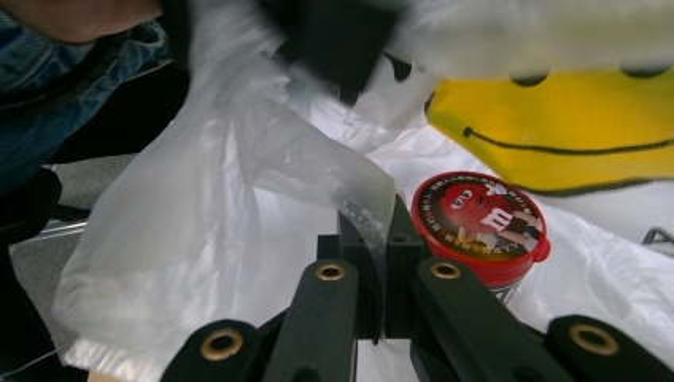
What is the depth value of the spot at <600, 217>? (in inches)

Estimated at 10.3 inches.

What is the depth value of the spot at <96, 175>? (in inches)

Estimated at 50.3 inches.

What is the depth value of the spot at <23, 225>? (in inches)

Estimated at 10.5 inches.

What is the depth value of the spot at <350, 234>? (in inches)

Estimated at 3.4 inches.

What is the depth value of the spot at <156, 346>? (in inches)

Estimated at 7.7 inches.

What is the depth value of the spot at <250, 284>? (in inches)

Estimated at 8.9 inches.

